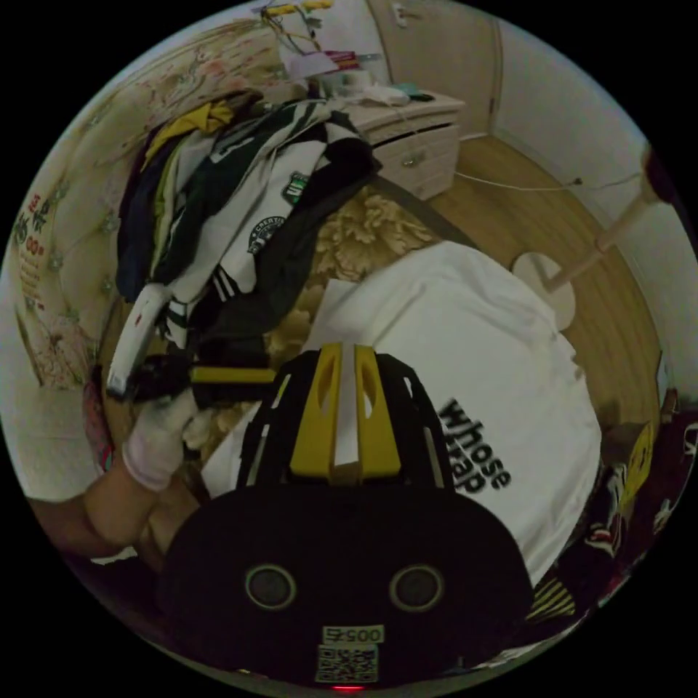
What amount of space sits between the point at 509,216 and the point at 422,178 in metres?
0.520

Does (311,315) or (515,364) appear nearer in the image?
(515,364)

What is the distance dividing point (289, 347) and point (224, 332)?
0.115 metres

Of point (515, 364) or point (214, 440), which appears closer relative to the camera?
point (515, 364)

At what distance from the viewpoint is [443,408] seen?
24.4 centimetres

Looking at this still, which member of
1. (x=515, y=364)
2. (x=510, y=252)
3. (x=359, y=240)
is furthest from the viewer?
(x=510, y=252)

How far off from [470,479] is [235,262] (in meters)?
0.461

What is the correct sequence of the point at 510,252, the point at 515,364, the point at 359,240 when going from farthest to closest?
the point at 510,252
the point at 359,240
the point at 515,364

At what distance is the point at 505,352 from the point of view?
230 mm

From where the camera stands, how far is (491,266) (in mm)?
238

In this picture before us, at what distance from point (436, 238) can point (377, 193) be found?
0.155 meters

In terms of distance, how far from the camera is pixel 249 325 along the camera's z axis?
0.312 metres

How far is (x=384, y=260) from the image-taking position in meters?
0.297

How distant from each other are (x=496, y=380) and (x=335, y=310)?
0.248 m

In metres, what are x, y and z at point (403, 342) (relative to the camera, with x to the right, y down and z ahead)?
(0.070, -0.016, 0.265)

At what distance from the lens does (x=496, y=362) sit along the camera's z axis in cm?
23.3

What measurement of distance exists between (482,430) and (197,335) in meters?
0.480

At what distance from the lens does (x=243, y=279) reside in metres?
0.281

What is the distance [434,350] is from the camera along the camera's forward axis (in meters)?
0.256

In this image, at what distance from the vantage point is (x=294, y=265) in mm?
319

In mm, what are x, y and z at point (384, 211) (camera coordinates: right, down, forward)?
(60, -255, 310)

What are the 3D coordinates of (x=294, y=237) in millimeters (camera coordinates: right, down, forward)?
(-95, -198, 306)
